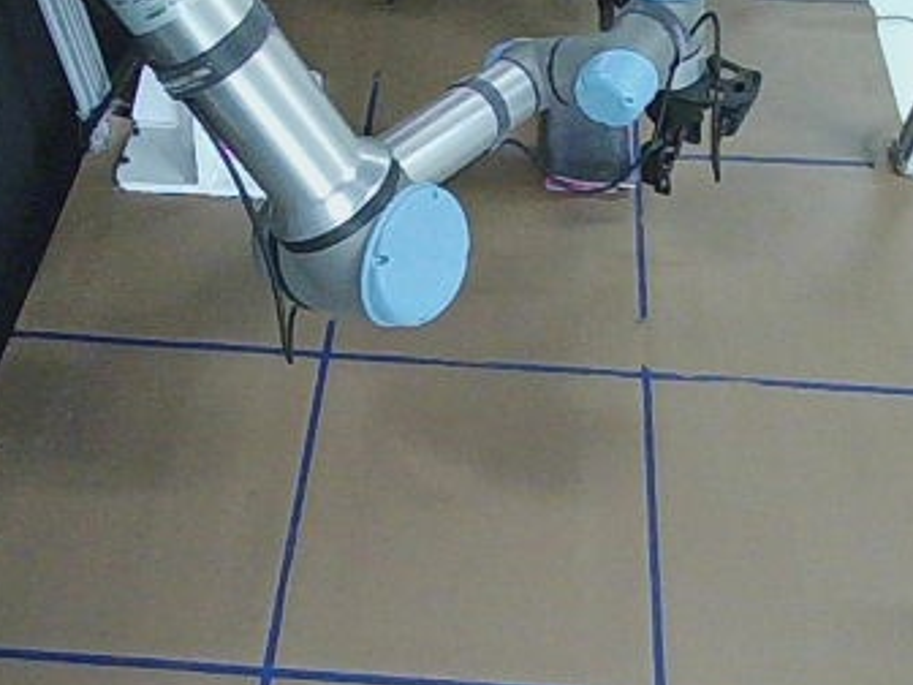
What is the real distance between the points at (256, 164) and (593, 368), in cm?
61.4
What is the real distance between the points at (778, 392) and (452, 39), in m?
0.804
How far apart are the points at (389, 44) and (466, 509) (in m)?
0.856
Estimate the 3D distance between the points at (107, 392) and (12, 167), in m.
0.430
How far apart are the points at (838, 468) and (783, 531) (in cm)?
11.4
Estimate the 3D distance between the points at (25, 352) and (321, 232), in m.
0.666
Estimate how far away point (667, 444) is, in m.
1.182
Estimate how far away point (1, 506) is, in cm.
112.9
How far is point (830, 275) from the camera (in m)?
1.339
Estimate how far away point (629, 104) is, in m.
1.019
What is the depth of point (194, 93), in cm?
69.4
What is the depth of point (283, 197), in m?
0.757
